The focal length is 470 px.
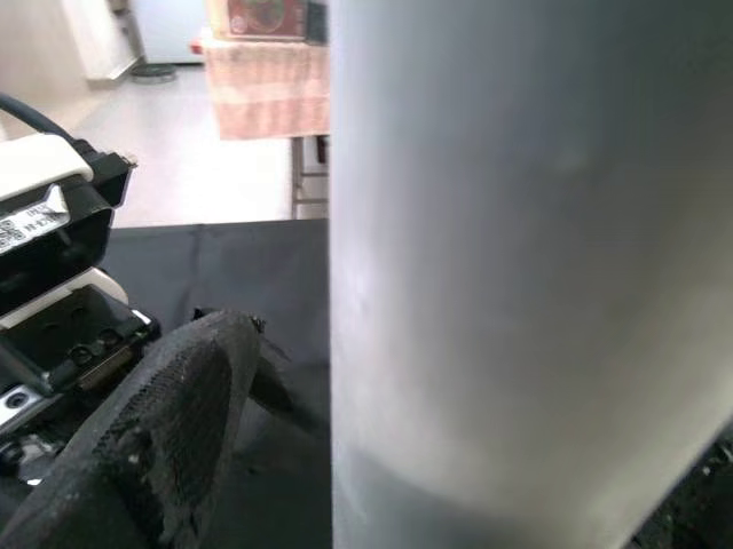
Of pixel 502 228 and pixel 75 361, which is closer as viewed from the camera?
pixel 502 228

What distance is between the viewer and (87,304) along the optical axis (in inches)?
6.67

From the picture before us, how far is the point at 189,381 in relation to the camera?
0.072m

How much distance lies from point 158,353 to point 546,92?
6.6 centimetres

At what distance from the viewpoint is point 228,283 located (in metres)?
0.366

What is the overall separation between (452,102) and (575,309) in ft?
0.071

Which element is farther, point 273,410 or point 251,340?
point 273,410

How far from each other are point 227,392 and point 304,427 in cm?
17.4

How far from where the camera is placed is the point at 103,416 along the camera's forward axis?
0.206 ft

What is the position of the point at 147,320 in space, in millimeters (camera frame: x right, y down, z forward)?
(-84, 19, 177)

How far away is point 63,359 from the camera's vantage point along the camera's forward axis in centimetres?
15.3

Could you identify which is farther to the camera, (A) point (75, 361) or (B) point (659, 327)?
(A) point (75, 361)

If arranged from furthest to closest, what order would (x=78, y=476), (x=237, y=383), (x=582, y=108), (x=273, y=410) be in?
1. (x=273, y=410)
2. (x=237, y=383)
3. (x=78, y=476)
4. (x=582, y=108)

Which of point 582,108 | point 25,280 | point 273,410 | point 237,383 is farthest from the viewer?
point 273,410

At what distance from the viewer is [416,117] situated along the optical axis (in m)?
0.044

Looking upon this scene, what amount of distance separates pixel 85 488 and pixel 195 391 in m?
0.019

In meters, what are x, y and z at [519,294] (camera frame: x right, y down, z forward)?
(0.014, 0.002, 0.042)

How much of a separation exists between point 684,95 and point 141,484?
0.072 m

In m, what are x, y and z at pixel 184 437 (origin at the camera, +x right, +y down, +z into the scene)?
(-0.027, 0.025, 0.068)

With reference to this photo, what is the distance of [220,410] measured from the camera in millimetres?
78

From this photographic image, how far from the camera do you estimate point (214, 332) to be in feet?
0.265

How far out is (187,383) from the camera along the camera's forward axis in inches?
2.80

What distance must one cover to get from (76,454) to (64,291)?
133mm
